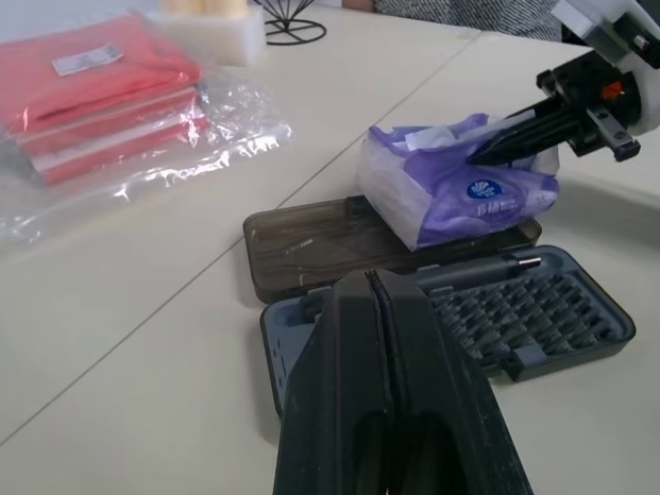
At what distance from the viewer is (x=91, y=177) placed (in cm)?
34.7

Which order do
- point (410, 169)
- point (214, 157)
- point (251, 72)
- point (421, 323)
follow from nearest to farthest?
point (421, 323) → point (410, 169) → point (214, 157) → point (251, 72)

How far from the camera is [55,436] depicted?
0.655 ft

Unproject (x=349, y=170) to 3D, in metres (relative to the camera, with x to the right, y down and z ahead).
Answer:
(0.017, -0.067, 0.370)

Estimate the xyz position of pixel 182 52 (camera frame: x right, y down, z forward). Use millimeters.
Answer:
(-142, -187, 401)

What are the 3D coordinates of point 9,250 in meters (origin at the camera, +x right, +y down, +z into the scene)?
(-0.229, 0.002, 0.295)

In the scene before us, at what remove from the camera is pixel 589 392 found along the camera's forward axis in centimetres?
21.3

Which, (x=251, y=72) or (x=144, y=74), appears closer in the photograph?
(x=144, y=74)

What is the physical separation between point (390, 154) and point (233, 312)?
0.459 ft

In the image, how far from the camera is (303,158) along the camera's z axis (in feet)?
1.26

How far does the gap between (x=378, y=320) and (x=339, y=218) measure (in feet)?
0.77

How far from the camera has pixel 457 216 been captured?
0.846ft

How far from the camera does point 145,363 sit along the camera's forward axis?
0.23 m

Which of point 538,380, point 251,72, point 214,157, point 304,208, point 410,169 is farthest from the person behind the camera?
point 251,72

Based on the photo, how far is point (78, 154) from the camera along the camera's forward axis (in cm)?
34.5

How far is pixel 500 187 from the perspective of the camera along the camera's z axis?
271 millimetres

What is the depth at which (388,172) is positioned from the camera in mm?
269

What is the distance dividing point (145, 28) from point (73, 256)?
0.28 metres

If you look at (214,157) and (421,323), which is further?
(214,157)

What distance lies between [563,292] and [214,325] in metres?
0.21

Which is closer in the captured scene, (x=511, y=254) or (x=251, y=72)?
(x=511, y=254)

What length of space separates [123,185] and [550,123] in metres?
0.31

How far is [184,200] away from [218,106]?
126mm
